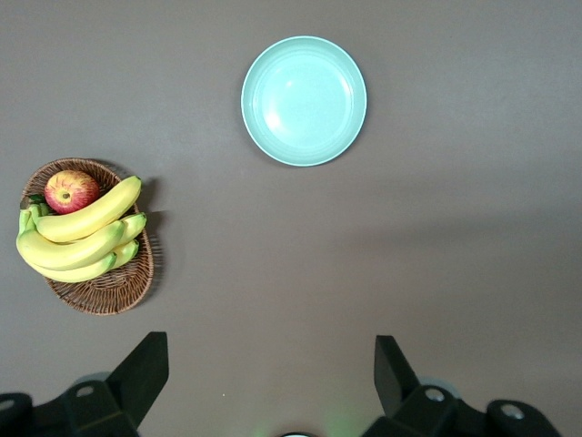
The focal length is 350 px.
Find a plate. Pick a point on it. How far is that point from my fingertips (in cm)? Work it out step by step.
Where the fingertips would meet: at (271, 355), depth: about 16.4 cm
Plate: at (304, 88), depth: about 57.1 cm
Ahead = object depth - fingertip depth = 57.1 - 16.4 = 40.7 cm
Right of the fingertips: about 2.7 cm
Down from the fingertips: about -27.9 cm
Total distance = sqrt(ahead^2 + right^2 + down^2) = sqrt(40.7^2 + 2.7^2 + (-27.9)^2) = 49.4 cm
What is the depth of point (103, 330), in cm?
66.6
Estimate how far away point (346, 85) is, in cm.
56.4
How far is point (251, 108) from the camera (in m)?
0.567
